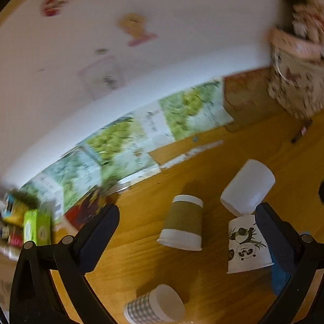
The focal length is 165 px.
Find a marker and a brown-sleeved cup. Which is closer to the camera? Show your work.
Marker: at (302, 134), depth ~ 32.3 cm
Brown-sleeved cup: at (184, 223), depth ~ 22.7 cm
Compare the depths: 22.7 < 32.3
Closer to the camera: brown-sleeved cup
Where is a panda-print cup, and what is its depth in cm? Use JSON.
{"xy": [247, 246], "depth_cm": 19.0}
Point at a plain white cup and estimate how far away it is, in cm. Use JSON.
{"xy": [248, 190], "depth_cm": 24.6}
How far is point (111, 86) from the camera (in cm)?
26.5
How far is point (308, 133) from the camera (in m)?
0.330
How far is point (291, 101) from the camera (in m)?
0.343
